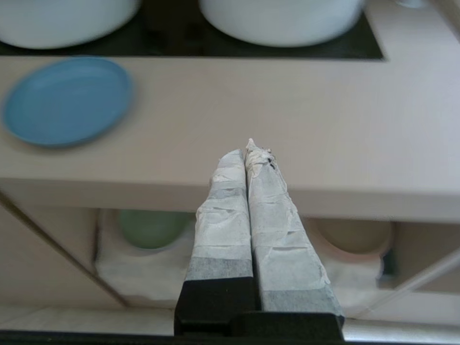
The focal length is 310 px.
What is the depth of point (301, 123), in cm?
44.0
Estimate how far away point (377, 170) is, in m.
0.392
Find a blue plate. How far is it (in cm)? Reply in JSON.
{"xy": [67, 102], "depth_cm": 47.8}
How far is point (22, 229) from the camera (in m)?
0.527
